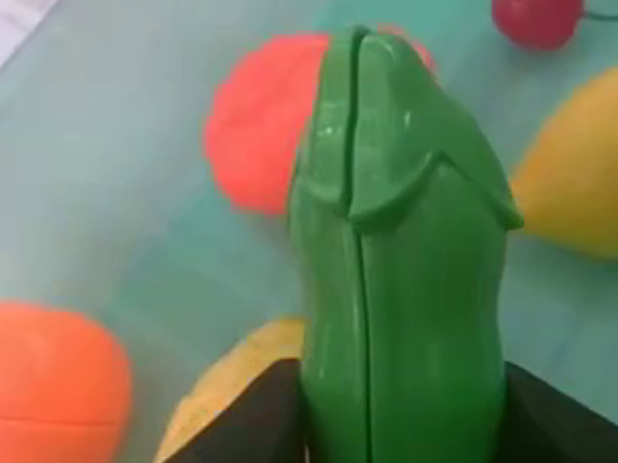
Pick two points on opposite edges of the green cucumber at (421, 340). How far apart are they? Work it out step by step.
Actual size ≈ 2.6 cm
Opposite edges: (304, 340), (500, 340)
Apparent size = 500 − 304 = 196 px
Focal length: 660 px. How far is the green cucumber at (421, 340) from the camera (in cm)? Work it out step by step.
Depth = focal length × actual size ÷ apparent size = 660 × 2.6 ÷ 196 = 8.8 cm
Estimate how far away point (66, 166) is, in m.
0.233
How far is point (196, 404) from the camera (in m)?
0.144
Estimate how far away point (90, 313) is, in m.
0.206
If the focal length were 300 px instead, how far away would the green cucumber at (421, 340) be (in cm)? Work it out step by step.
Depth = focal length × actual size ÷ apparent size = 300 × 2.6 ÷ 196 = 4.0 cm
